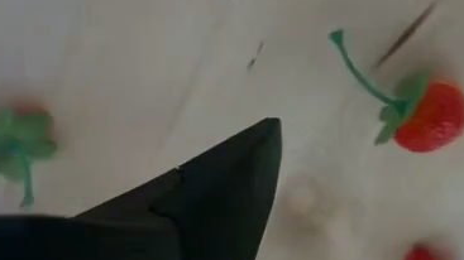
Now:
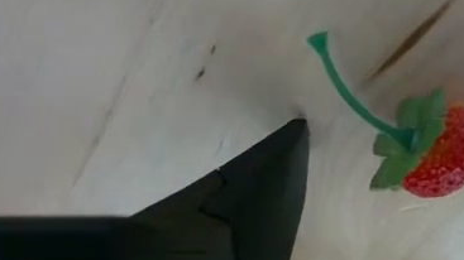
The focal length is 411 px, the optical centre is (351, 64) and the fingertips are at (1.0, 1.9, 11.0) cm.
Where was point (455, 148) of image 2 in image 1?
[436, 112]
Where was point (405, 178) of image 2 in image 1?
[399, 136]
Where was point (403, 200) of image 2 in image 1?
[400, 153]
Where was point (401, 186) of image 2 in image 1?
[397, 142]
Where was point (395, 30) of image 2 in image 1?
[393, 28]
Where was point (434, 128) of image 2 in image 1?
[421, 97]
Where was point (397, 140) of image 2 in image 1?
[396, 108]
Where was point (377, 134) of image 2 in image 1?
[382, 106]
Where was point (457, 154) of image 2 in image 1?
[437, 117]
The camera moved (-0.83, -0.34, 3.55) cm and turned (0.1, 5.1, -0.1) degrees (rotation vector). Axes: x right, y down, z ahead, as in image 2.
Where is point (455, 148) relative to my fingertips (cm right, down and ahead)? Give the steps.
In image 1: (436, 112)
Lens distortion: small
Corrected for the turn = (436, 112) rotated by (-0.1, -5.1, 0.1) degrees = (398, 112)
Shift in x = 398 - 455 = -57 px
Pixels from centre = 398 - 351 = 47 px
Depth = (focal length × move right - pixels from centre × move ahead) / shift = (411 × (-0.83) - 47 × 3.55) / (-57) = (-341.13 - 166.85) / (-57) = -507.98 / (-57) = 8.9 cm
Right of the camera = (x - centre x) × depth / focal length = (455 - 351) × 8.9 / 411 = 2.3 cm
Down from the camera = (y - centre y) × depth / focal length = (148 - 64) × 8.9 / 411 = 1.8 cm
From the fingertips = (right, down, depth) - fingertips = (2.3, 1.8, 8.9) - (1.0, 1.9, 11.0) = (1.3, -0.1, -2.1) cm
Between the fingers? yes
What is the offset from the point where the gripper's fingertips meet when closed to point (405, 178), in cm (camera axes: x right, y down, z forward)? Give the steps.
In image 1: (399, 136)
Lens distortion: small
Corrected for the turn = (399, 136) rotated by (-0.1, -5.1, 0.1) degrees = (362, 136)
Shift in x = 362 - 405 = -43 px
Pixels from centre = 362 - 351 = 11 px
Depth = (focal length × move right - pixels from centre × move ahead) / shift = (411 × (-0.83) - 11 × 3.55) / (-43) = (-341.13 - 39.05) / (-43) = -380.18 / (-43) = 8.8 cm
Right of the camera = (x - centre x) × depth / focal length = (405 - 351) × 8.8 / 411 = 1.2 cm
Down from the camera = (y - centre y) × depth / focal length = (178 - 64) × 8.8 / 411 = 2.4 cm
From the fingertips = (right, down, depth) - fingertips = (1.2, 2.4, 8.8) - (1.0, 1.9, 11.0) = (0.2, 0.5, -2.2) cm
Between the fingers? yes
